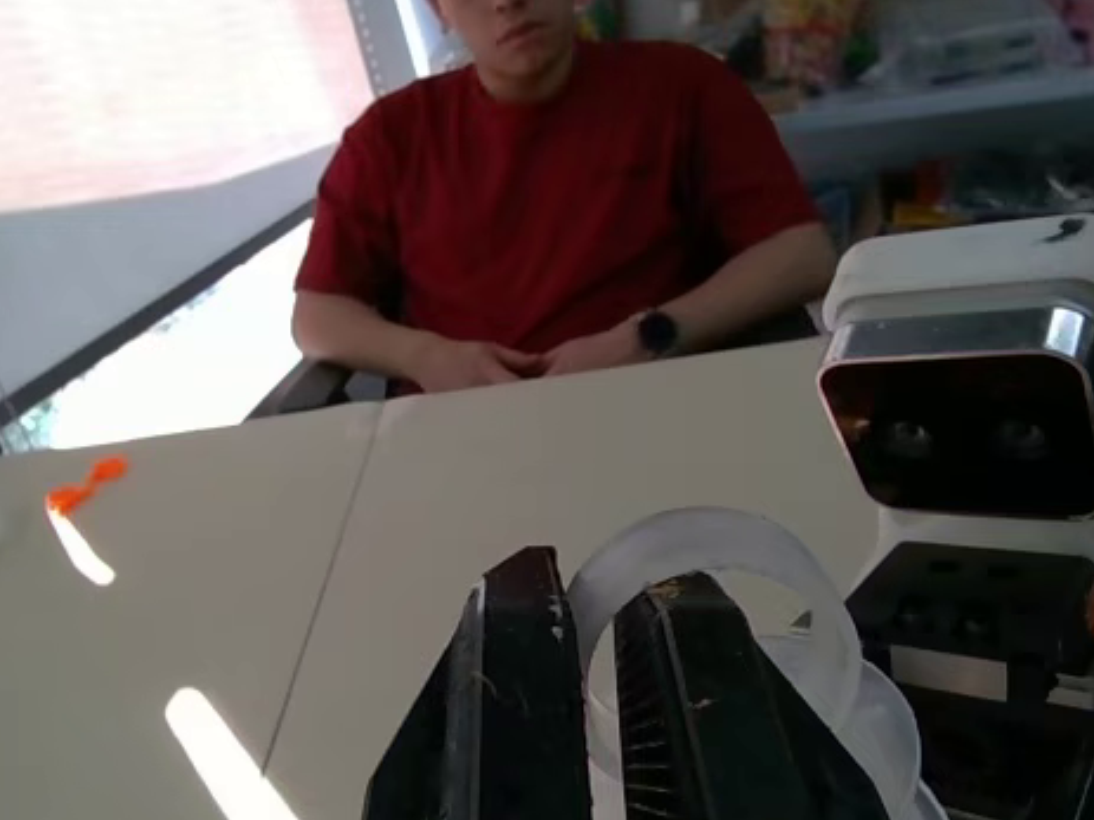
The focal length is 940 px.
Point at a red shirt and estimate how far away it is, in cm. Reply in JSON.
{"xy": [525, 228], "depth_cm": 104.5}
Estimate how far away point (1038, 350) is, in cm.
13.5
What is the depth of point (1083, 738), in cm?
14.2
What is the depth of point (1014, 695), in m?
0.149
